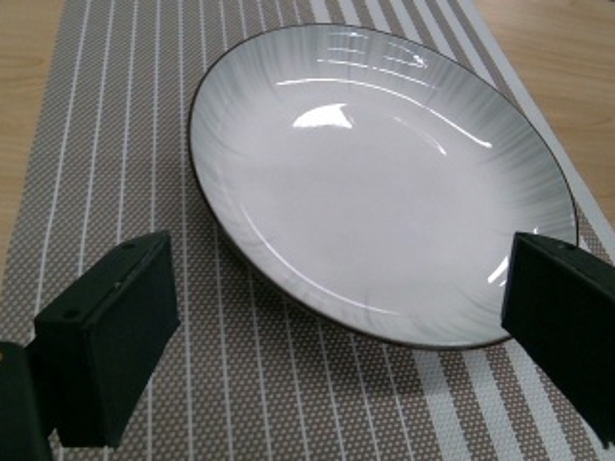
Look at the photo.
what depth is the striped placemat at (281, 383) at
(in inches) 6.0 in
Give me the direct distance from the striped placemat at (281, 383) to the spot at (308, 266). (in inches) 2.0 in
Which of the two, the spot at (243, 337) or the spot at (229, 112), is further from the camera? The spot at (229, 112)
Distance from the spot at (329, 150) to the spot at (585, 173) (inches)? 6.7 in
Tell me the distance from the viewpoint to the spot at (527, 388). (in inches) 6.9 in
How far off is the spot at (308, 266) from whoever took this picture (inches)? 7.0 in
